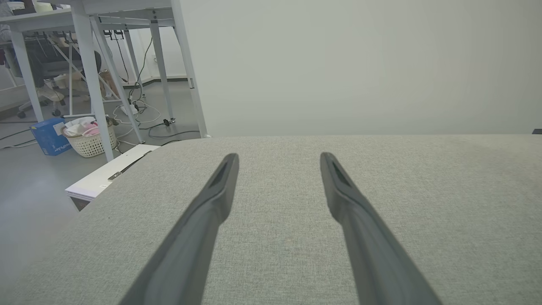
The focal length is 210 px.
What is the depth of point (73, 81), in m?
1.983
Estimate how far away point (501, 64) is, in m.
0.556
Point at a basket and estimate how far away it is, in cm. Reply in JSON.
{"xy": [87, 145], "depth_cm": 117.6}
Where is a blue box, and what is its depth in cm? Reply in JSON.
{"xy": [53, 142], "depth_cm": 125.6}
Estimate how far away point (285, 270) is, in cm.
21.5
